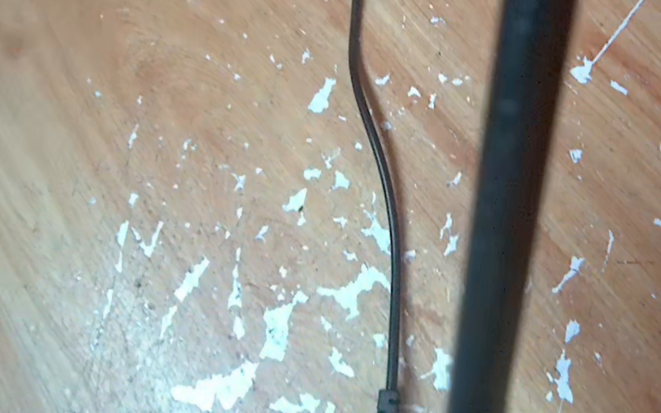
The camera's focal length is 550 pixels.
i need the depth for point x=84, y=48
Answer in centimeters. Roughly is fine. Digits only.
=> 33
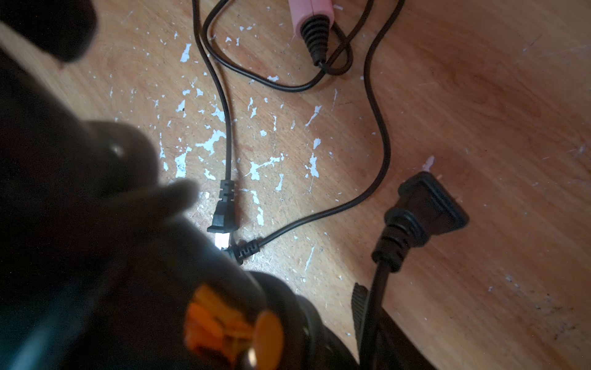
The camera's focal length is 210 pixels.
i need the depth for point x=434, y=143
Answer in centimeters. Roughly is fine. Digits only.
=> 17
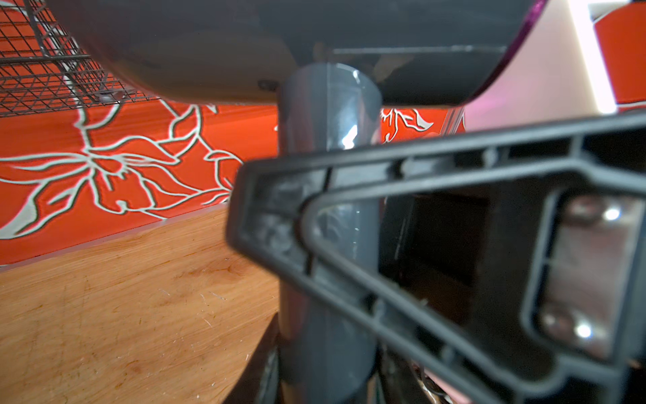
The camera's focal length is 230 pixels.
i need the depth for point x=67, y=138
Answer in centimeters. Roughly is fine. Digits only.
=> 33
